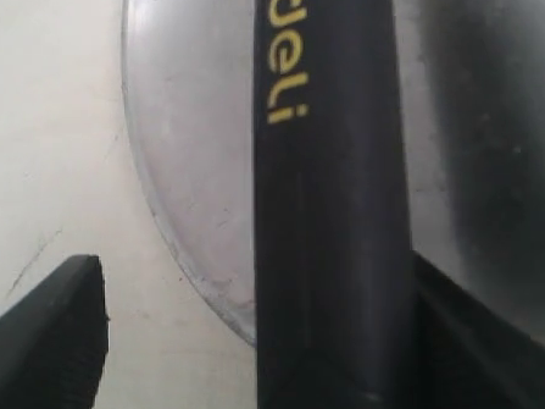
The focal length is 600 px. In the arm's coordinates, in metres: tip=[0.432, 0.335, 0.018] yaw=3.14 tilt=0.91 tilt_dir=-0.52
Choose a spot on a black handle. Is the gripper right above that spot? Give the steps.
Black handle: pixel (329, 164)
Spot straight below the gripper: (367, 273)
Error right in the picture ~ 0.029 m (measured in the arm's xy plane; from this camera angle, the point appears left of the landing spot)
Error up in the picture ~ 0.028 m
Picture right, in the arm's axes = (cos(yaw), sin(yaw)) = (cos(3.14), sin(3.14)) = (-1.000, 0.002)
Picture up, in the arm's axes = (-sin(yaw), cos(yaw)) = (-0.002, -1.000)
Move = error right * picture right + error up * picture up = 0.029 * (-1.000, 0.002) + 0.028 * (-0.002, -1.000) = (-0.029, -0.028) m
New position = tip + move = (0.432, 0.335) + (-0.029, -0.028) = (0.403, 0.307) m
Length of the move = sqrt((-0.029)**2 + (-0.028)**2) = 0.040 m
Lined up (within 0.02 m)? 0.040 >= 0.02, so no
